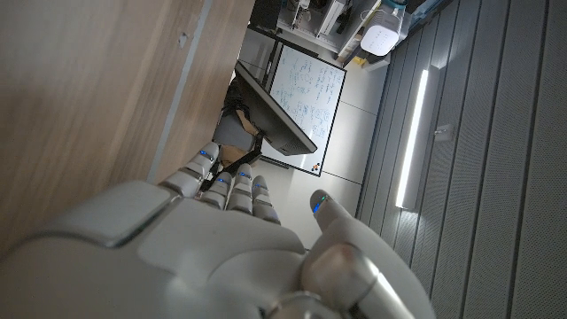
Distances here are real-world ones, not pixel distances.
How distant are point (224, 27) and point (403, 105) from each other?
7.737ft

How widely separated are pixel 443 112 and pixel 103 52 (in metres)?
2.186

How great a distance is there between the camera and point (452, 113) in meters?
1.597

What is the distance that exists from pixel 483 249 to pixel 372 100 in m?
1.872

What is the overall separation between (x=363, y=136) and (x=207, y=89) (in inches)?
97.82

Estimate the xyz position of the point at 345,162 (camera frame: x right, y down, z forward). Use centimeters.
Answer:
(82.2, -1.9, 246.5)

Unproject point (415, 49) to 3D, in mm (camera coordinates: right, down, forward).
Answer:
(1546, -1214, 2241)

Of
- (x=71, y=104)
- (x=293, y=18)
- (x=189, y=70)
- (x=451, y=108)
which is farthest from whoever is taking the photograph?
(x=293, y=18)

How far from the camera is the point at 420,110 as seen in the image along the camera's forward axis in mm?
1765

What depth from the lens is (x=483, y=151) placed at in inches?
51.54

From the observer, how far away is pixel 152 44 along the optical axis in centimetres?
17.9

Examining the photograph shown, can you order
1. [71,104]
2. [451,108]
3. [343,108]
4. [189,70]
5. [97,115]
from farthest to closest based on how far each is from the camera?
[343,108]
[451,108]
[189,70]
[97,115]
[71,104]

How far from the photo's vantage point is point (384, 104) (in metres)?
2.493

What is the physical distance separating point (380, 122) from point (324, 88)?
2.848 ft

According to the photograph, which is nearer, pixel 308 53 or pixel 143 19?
pixel 143 19

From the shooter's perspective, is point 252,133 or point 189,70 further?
point 252,133

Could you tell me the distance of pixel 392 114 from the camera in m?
2.307

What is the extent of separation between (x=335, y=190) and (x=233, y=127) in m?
1.437

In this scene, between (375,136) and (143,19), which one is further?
(375,136)

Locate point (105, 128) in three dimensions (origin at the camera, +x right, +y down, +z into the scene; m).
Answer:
(-0.134, -0.026, 0.152)

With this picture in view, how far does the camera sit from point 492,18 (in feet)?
4.909

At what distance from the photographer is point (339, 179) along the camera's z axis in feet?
8.020

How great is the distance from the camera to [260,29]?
85.31 inches
